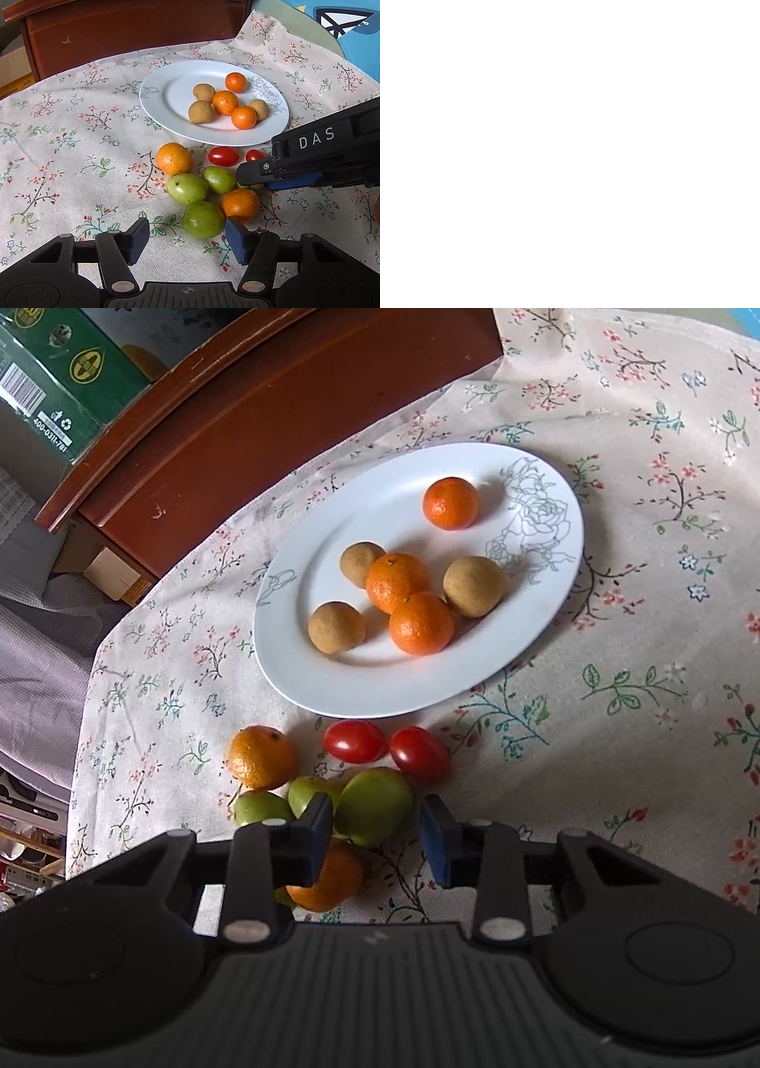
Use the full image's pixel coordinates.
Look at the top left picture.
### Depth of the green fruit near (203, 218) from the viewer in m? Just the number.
0.157

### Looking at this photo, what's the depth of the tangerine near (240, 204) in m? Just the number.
0.166

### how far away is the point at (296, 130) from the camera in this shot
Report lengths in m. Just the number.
0.106

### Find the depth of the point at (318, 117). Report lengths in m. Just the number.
0.291

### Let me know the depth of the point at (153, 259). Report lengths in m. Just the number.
0.155

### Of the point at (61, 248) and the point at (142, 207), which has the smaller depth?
point at (61, 248)

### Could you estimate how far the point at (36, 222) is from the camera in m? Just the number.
0.162

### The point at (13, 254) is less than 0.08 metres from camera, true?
No

